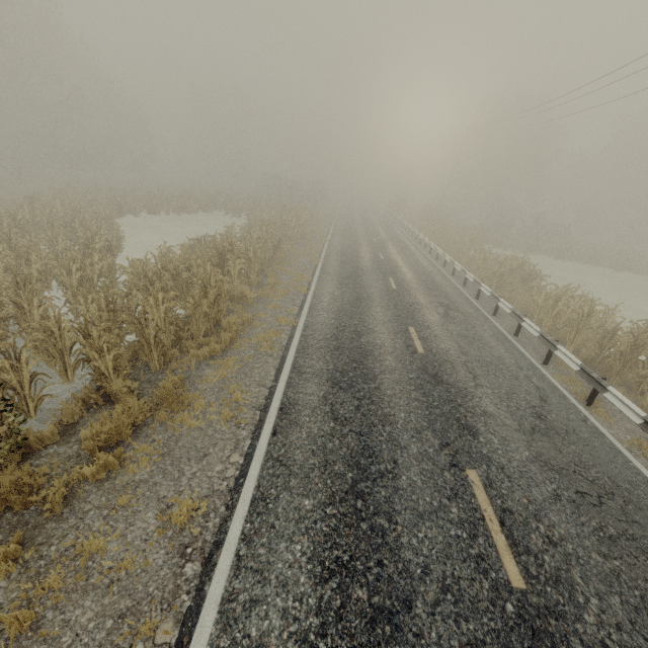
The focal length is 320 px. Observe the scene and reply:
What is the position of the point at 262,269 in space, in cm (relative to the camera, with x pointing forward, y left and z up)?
(1598, 302, 267)

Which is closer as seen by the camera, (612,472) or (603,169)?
(612,472)

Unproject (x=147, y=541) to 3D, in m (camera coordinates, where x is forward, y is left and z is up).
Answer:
(4.25, 2.32, -2.85)

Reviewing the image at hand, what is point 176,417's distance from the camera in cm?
617

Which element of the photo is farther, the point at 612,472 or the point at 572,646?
the point at 612,472

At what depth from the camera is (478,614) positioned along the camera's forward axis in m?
3.69

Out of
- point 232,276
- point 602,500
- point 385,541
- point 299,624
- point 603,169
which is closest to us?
point 299,624

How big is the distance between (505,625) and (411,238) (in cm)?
2963

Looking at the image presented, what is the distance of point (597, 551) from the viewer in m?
4.54

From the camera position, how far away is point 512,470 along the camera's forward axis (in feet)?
18.7

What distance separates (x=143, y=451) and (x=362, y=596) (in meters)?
4.07

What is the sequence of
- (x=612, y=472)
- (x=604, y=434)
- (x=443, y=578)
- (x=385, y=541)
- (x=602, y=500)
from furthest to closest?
(x=604, y=434), (x=612, y=472), (x=602, y=500), (x=385, y=541), (x=443, y=578)

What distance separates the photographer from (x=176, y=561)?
13.3ft

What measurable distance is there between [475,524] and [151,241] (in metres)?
23.3

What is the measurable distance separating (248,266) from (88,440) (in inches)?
407

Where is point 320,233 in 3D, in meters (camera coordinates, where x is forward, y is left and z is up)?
(26.94, 0.29, 7.53)

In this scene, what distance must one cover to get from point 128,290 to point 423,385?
322 inches

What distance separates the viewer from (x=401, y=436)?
6137mm

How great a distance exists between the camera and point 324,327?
33.7ft

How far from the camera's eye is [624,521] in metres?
5.06

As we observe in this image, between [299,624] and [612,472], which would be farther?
[612,472]

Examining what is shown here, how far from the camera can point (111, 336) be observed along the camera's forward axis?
6.27 meters

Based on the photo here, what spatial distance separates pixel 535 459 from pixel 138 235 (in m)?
25.3
